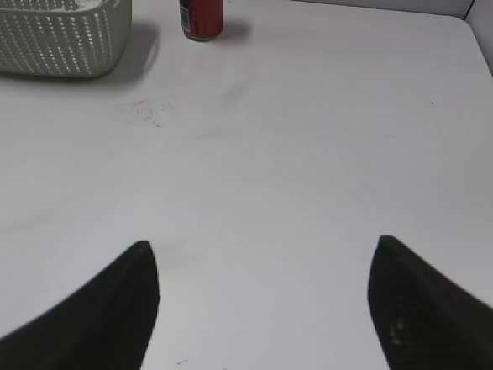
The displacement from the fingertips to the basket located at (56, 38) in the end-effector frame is 20.6 cm to the left, 3.6 cm up and 35.2 cm forward.
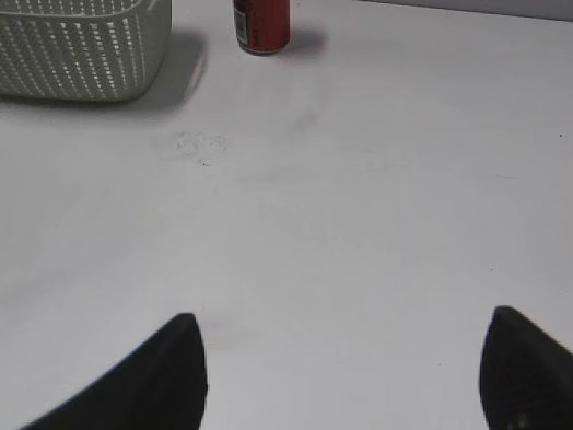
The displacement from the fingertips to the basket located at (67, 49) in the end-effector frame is 21.1 cm to the left, 3.6 cm up and 35.2 cm forward.
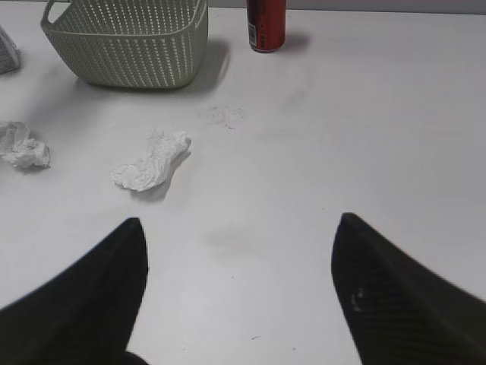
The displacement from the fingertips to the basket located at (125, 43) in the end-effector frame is 13.0 cm to the left, 2.4 cm up and 37.1 cm forward.
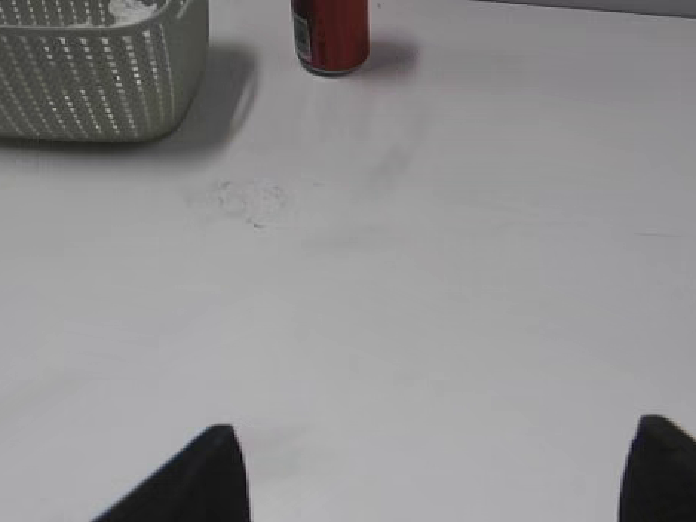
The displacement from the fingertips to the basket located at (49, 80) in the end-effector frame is 22.0 cm to the left, 2.8 cm up and 35.5 cm forward.
